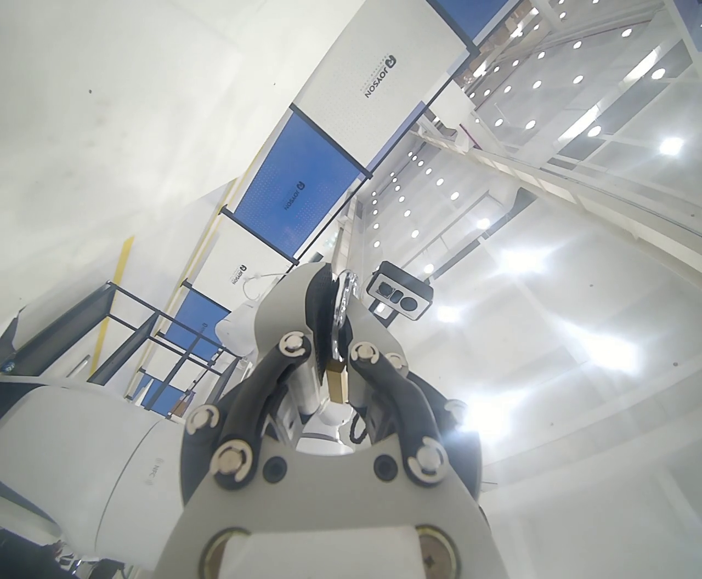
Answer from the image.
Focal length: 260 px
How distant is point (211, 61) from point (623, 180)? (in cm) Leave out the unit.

621

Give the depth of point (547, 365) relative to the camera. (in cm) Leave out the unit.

454

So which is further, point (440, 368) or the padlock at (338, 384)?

point (440, 368)

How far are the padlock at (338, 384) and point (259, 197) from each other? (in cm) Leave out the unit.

333

